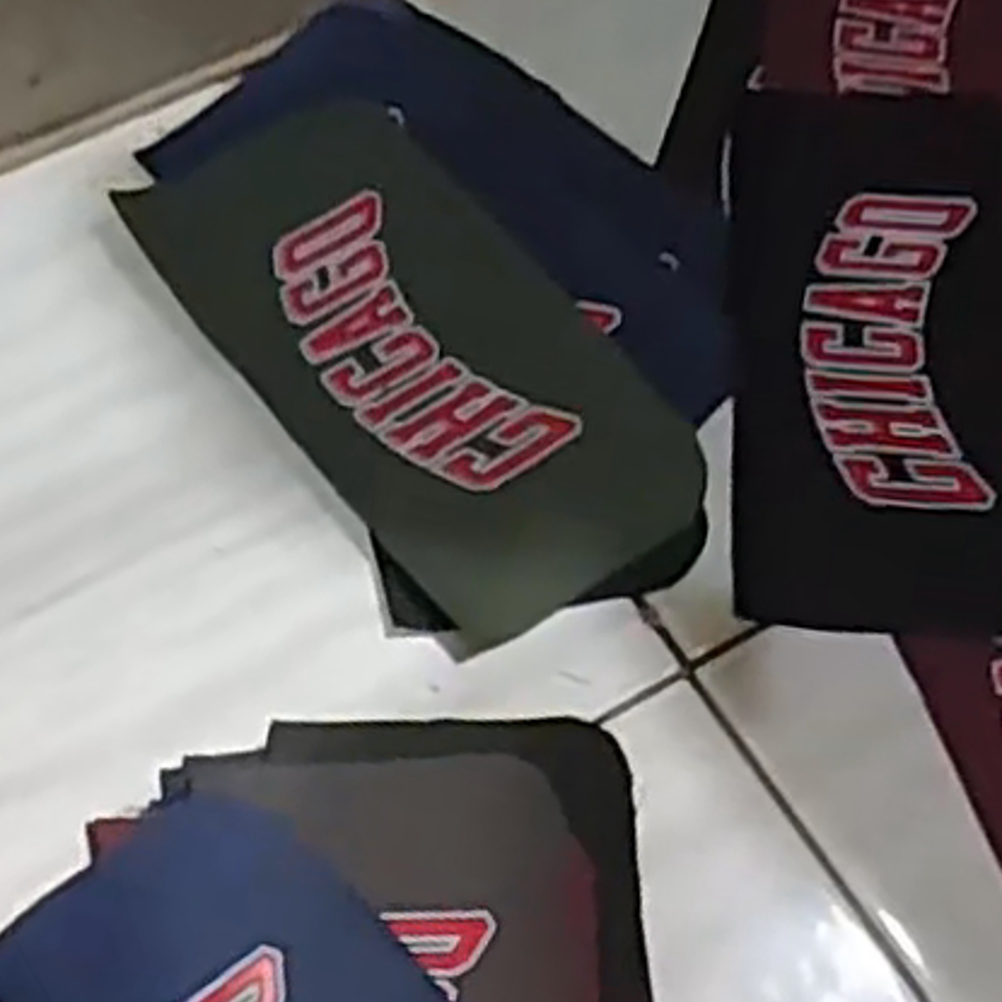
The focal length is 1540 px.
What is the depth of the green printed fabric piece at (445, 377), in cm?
69.7
